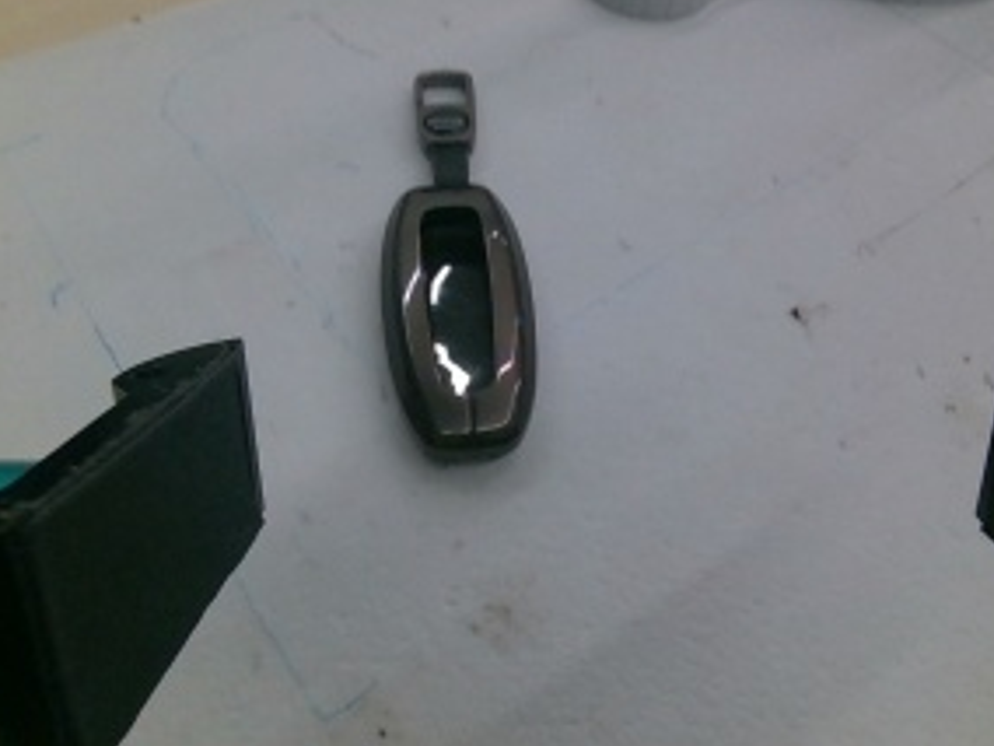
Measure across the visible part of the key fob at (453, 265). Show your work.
Physical span ~ 4.0 cm
Edges: (382, 274), (524, 258)
Span in pixels = sqrt((524 - 382)**2 + (274 - 258)**2) = 143 px
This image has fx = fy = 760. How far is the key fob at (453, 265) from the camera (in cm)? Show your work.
Distance = focal length * physical span / span in pixels = 760 * 4.0 / 143 = 21.3 cm
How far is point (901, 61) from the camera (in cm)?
32.1
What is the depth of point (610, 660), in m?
0.170
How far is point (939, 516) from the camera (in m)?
0.196
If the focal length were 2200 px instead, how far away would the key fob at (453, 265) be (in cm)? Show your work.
Distance = focal length * physical span / span in pixels = 2200 * 4.0 / 143 = 61.5 cm
